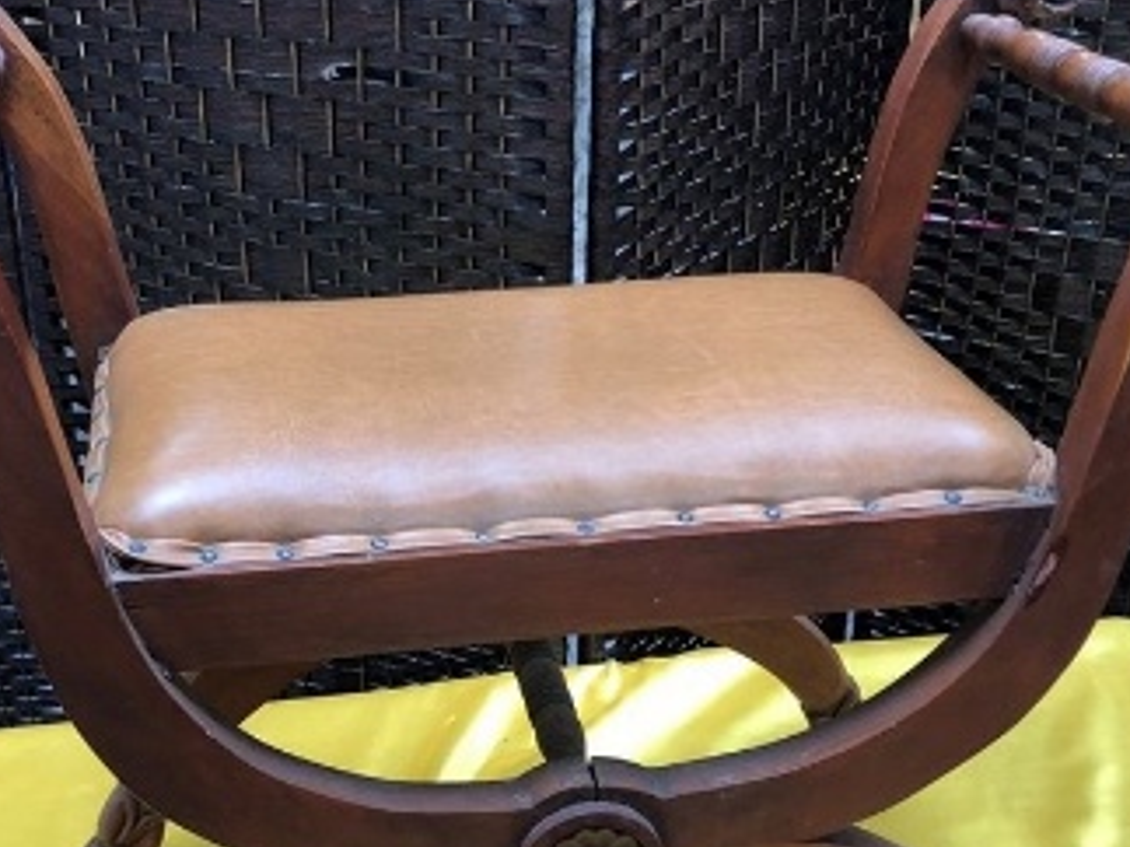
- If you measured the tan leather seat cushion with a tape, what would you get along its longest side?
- Around 1.5 feet long.
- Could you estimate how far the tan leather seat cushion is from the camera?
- Its depth is about 4.4 feet.
